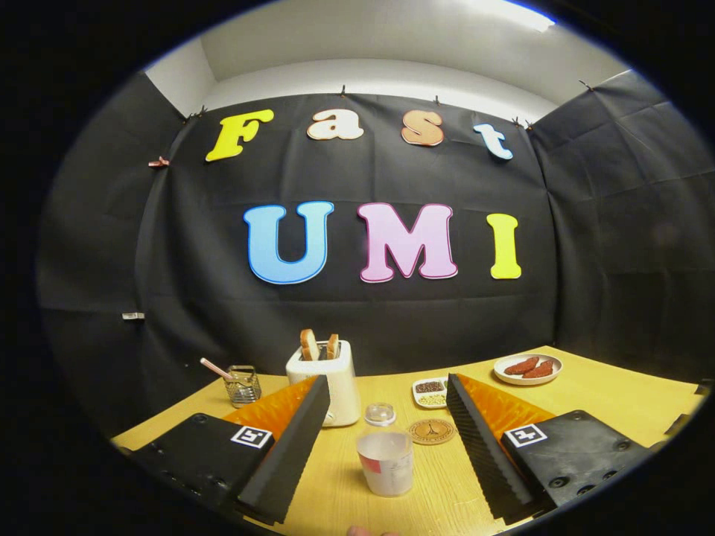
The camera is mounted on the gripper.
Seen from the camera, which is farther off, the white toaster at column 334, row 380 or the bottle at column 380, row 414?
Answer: the white toaster
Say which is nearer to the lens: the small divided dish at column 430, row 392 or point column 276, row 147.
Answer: the small divided dish at column 430, row 392
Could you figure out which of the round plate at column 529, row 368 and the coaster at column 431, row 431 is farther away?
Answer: the round plate
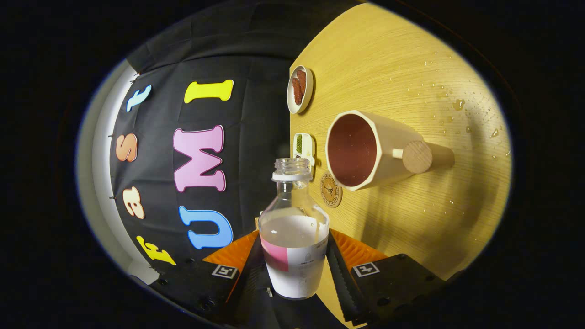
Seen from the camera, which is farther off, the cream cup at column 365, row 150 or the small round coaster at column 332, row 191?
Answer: the small round coaster
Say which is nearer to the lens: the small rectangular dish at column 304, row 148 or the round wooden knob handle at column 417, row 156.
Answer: the round wooden knob handle
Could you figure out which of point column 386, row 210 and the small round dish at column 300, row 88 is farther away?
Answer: the small round dish at column 300, row 88
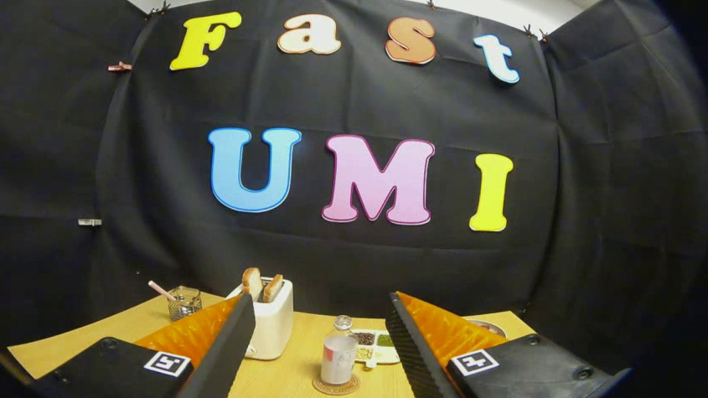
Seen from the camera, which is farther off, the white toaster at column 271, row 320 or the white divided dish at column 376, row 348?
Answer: the white divided dish
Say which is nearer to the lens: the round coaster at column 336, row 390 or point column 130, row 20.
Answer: the round coaster at column 336, row 390
